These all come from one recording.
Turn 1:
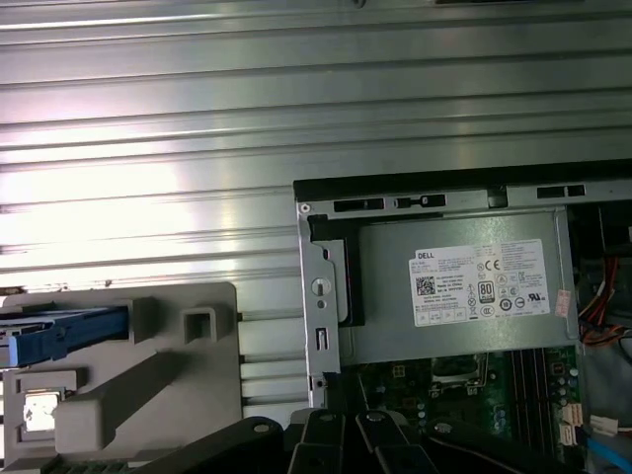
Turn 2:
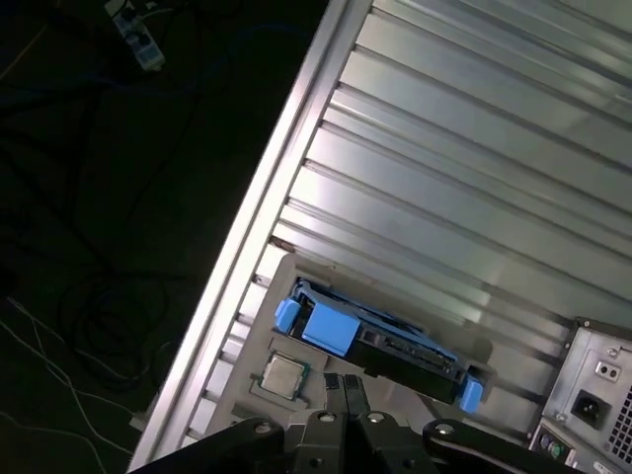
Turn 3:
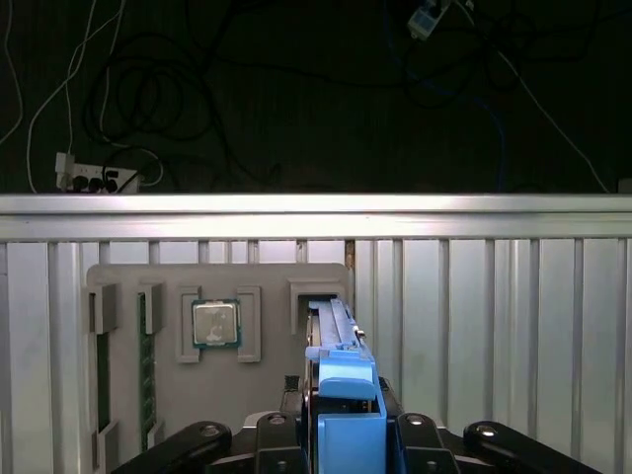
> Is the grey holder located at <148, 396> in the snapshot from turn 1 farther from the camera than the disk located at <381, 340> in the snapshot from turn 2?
Yes
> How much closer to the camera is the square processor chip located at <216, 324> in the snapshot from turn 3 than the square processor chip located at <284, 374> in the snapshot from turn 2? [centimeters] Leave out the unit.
5.1
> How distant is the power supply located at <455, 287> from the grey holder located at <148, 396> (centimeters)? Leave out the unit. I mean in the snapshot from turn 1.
25.2
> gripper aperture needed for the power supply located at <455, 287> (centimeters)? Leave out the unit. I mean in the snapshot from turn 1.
7.6
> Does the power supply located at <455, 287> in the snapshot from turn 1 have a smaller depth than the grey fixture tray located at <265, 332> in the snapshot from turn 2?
Yes
